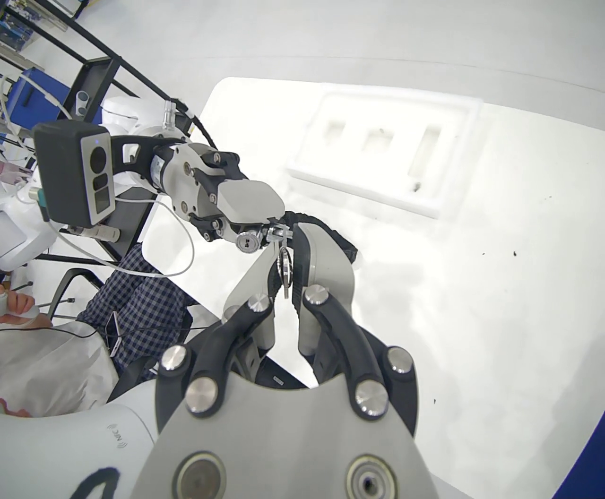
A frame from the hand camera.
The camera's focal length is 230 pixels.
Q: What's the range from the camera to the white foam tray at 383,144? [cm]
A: It's roughly 41.4 cm from the lens.
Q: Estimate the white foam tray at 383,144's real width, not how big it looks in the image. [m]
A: About 0.293 m across.
